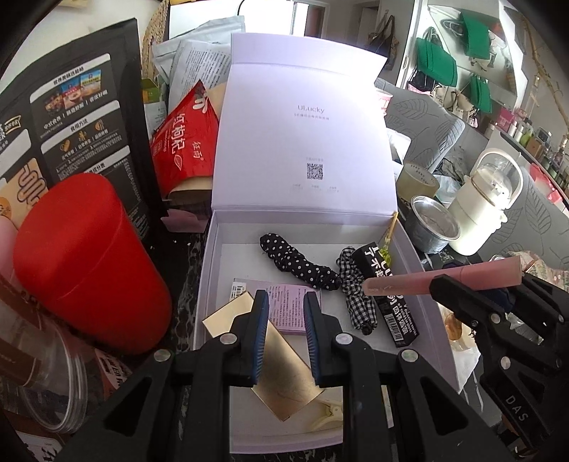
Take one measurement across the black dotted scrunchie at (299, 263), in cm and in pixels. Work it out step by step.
Physical span ~ 10.1 cm
Opposite edges: (259, 240), (336, 289)
Span in the image = sqrt((336 - 259)**2 + (289 - 240)**2) = 91 px
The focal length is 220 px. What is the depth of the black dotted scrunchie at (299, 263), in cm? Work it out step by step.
Distance = focal length * physical span / span in the image = 220 * 10.1 / 91 = 24.4 cm
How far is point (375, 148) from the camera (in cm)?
25.0
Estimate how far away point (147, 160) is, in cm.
18.8
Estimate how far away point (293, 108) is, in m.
0.237
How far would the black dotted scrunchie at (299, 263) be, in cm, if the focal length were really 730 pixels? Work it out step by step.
Distance = focal length * physical span / span in the image = 730 * 10.1 / 91 = 81.0 cm
